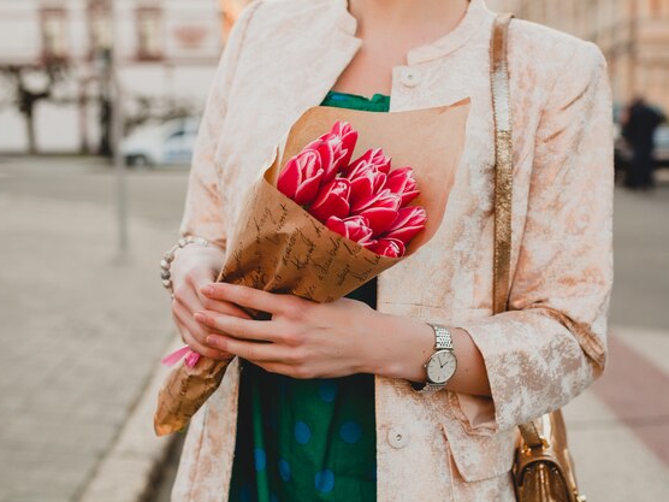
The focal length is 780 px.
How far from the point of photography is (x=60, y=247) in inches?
371

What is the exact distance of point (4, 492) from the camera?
3.31 metres

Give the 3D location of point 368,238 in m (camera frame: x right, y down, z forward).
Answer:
(0.04, -0.01, 0.92)

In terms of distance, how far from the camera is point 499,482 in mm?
1243

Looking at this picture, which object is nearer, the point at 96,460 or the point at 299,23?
the point at 299,23

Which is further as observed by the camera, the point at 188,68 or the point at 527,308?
the point at 188,68

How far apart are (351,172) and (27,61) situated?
40.5m

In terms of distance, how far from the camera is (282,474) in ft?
4.32

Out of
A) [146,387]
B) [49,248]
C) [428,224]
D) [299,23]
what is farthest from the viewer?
[49,248]

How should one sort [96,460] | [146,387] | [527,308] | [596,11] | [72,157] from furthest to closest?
[596,11]
[72,157]
[146,387]
[96,460]
[527,308]

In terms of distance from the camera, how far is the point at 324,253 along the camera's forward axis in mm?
921

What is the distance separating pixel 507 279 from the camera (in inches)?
47.3

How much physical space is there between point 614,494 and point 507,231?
2664mm

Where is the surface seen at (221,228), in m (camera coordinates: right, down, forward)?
(-0.20, -0.04, 1.42)

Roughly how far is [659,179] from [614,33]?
20.0m

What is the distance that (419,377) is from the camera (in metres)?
1.14

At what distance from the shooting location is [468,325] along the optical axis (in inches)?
46.7

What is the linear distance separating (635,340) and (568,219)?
4862 millimetres

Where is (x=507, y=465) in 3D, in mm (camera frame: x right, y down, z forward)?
(279, 347, 1259)

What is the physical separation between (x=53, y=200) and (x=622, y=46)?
94.5ft

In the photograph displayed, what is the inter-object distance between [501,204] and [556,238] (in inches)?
3.8

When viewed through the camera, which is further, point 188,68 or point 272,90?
point 188,68

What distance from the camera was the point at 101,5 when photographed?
3600 centimetres
